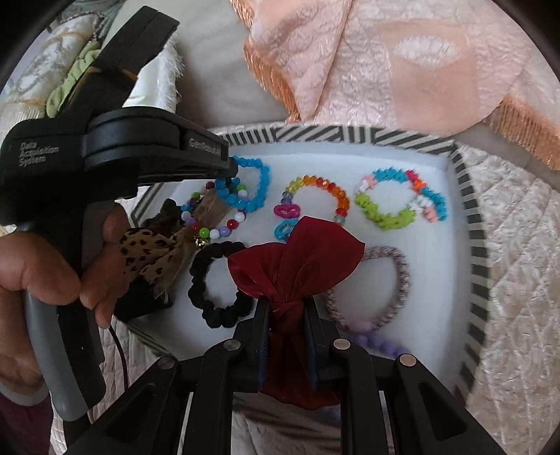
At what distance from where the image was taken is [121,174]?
0.190ft

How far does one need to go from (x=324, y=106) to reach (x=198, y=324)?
288 mm

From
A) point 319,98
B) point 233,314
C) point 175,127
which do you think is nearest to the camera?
point 175,127

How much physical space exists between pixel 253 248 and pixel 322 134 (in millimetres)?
135

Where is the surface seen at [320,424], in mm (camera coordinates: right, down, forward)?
(22, 101, 92)

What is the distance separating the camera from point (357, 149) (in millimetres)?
182

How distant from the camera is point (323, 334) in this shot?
0.084 m

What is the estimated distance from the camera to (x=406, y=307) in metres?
0.115

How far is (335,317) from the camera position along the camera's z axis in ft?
0.408

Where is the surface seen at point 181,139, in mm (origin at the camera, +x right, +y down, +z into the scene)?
(-40, -43, 71)

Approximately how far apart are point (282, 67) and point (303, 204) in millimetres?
197

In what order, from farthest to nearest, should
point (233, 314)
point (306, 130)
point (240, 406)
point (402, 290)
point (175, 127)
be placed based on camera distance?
1. point (306, 130)
2. point (233, 314)
3. point (402, 290)
4. point (240, 406)
5. point (175, 127)

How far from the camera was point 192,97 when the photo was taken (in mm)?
334

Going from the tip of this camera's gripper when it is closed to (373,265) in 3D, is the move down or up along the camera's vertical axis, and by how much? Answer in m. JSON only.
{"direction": "up", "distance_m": 0.025}

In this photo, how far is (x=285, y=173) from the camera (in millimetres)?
205

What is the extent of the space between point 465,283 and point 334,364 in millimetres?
102

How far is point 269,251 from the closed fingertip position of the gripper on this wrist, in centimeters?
3.6

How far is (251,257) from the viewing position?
12.7 cm

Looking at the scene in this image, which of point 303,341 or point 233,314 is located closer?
point 303,341

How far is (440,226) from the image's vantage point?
0.430ft

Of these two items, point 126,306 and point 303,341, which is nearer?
point 303,341

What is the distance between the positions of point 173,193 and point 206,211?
115 mm

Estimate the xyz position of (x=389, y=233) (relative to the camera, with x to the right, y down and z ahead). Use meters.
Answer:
(0.078, -0.010, 0.143)

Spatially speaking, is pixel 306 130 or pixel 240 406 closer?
pixel 240 406

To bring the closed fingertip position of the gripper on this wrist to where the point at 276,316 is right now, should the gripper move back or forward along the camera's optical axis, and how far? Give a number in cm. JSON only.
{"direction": "back", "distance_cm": 2.2}

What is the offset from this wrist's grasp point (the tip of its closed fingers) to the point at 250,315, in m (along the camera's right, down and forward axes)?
(-0.023, 0.011, 0.017)

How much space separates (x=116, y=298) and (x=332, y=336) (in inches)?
4.28
